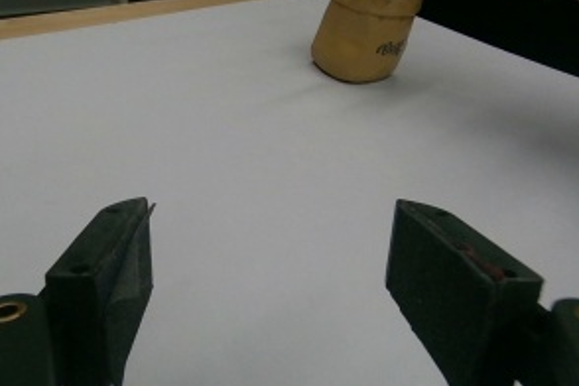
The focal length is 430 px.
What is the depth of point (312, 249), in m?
0.230
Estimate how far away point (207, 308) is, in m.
0.194
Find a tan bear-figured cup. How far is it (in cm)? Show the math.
Position in the image: (359, 40)
Endpoints: (325, 10), (406, 41)
Size in pixels = sqrt((406 - 325)^2 + (41 - 10)^2) = 87 px
Actual size ≈ 7.7 cm
Distance from the camera = focal length * actual size / size in pixels = 430 * 7.7 / 87 = 38.1 cm
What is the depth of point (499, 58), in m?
0.497
